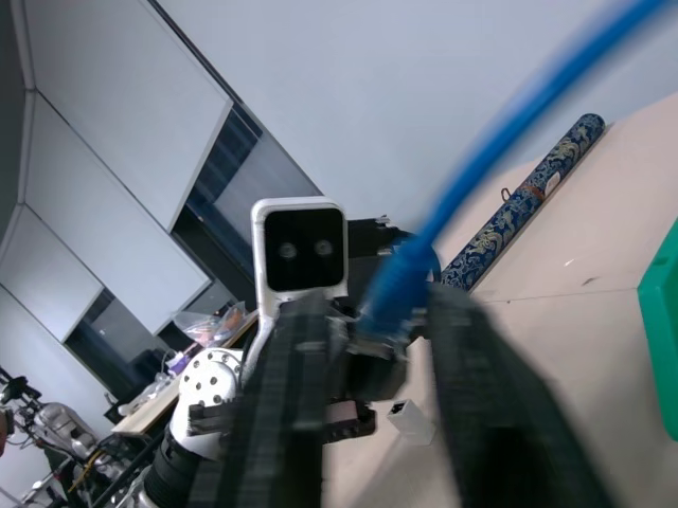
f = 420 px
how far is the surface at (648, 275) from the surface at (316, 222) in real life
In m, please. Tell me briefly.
About 0.156 meters.
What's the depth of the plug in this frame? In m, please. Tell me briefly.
Depth: 0.093 meters.
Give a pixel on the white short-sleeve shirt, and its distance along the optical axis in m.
This image doesn't seem to have a white short-sleeve shirt in it.
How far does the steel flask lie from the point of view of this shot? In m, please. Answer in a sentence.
There isn't a steel flask in this view.
